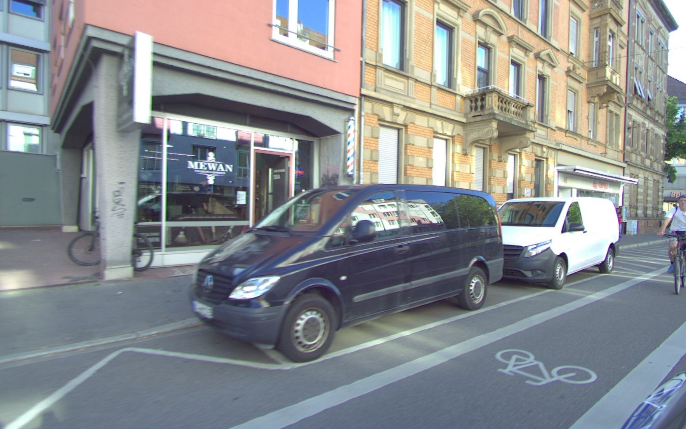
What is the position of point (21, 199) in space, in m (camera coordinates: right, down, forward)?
(-13.11, -0.59, 15.81)

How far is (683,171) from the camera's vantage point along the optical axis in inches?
2019

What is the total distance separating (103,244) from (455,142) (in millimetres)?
10634

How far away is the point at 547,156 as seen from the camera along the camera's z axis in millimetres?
17922

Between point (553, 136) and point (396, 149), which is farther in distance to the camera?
point (553, 136)

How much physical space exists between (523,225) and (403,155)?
14.7ft

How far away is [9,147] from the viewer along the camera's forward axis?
57.6 feet

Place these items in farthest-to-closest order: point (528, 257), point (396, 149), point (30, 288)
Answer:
point (396, 149)
point (528, 257)
point (30, 288)

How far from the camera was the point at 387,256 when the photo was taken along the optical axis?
453 cm

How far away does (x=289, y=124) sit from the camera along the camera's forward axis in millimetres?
10359

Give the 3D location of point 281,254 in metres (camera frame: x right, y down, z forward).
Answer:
(-0.62, 0.39, 3.86)

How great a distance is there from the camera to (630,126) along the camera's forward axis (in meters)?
25.5

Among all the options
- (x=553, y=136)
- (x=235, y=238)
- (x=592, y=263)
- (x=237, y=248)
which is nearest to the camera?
(x=237, y=248)

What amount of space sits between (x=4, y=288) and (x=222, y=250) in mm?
4261

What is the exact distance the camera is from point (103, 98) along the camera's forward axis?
21.5 feet

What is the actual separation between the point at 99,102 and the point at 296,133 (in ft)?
15.2

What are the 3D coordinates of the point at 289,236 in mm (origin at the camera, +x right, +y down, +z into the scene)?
(-569, 228, 4138)

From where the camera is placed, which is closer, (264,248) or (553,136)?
(264,248)

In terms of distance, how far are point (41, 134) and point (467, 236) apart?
20.5m

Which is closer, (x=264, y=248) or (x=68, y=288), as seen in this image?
(x=264, y=248)

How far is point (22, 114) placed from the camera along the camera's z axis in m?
17.5

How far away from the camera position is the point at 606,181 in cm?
2282

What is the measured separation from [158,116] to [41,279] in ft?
11.9
